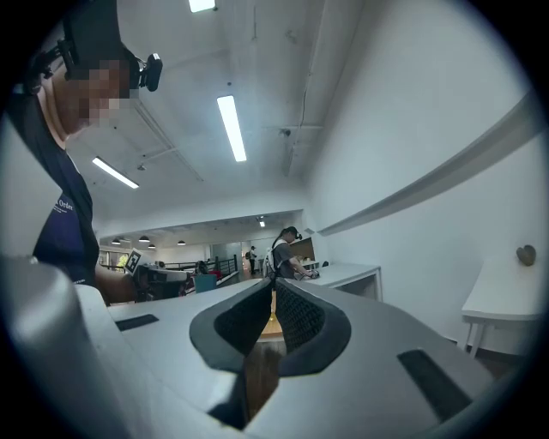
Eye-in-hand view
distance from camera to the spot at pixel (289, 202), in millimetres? About 3665 mm from the camera.
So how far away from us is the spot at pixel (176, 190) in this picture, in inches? Maybe 148.9 in.
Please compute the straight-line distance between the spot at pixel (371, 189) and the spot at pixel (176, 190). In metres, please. They're about 5.176 m apart.
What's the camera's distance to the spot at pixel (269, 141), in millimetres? Somewhere near 2709 mm.
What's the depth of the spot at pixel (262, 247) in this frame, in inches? The camera is 222.9 in from the spot at pixel (262, 247).
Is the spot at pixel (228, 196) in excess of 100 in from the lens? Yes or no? Yes
